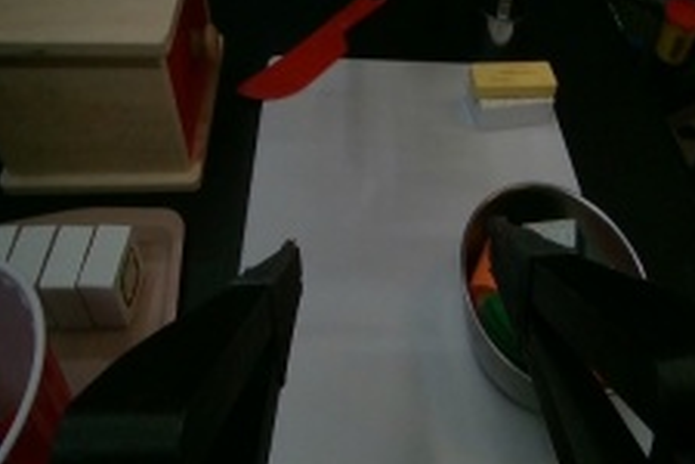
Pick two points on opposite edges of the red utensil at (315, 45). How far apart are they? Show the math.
True span ≈ 3.3 cm
Edge pixels: (308, 35), (328, 63)
Span in pixels = √((328 − 308)² + (63 − 35)²) = 34 px
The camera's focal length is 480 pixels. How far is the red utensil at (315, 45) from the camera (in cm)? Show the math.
Depth = focal length × true span / span in pixels = 480 × 3.3 / 34 = 46.6 cm
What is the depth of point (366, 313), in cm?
32.6
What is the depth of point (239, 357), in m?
0.095
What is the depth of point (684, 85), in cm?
75.7
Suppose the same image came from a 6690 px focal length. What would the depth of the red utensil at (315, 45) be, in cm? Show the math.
Depth = focal length × true span / span in pixels = 6690 × 3.3 / 34 = 649.3 cm
